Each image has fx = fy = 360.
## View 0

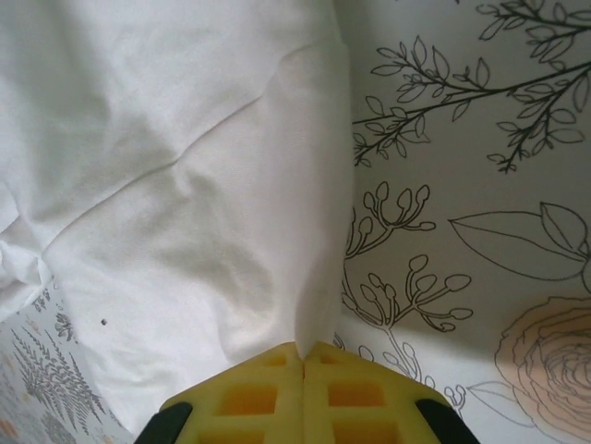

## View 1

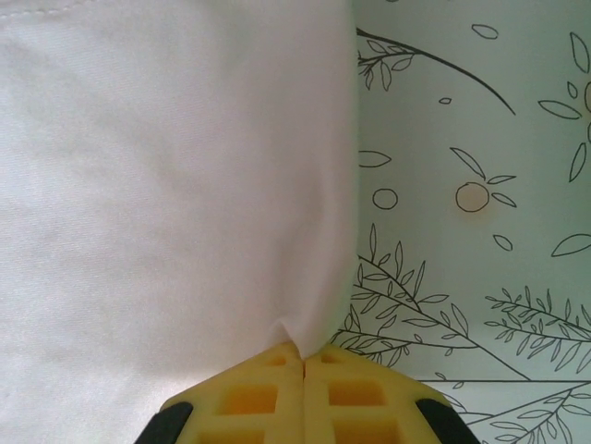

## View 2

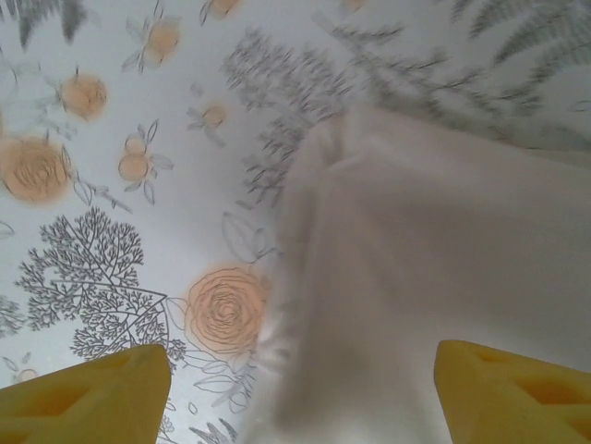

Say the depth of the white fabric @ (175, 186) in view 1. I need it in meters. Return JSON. {"result_m": 0.094}
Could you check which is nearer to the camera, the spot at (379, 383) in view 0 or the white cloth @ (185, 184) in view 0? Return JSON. {"result": "spot at (379, 383) in view 0"}
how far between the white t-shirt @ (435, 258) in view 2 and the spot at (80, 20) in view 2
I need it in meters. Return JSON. {"result_m": 0.192}
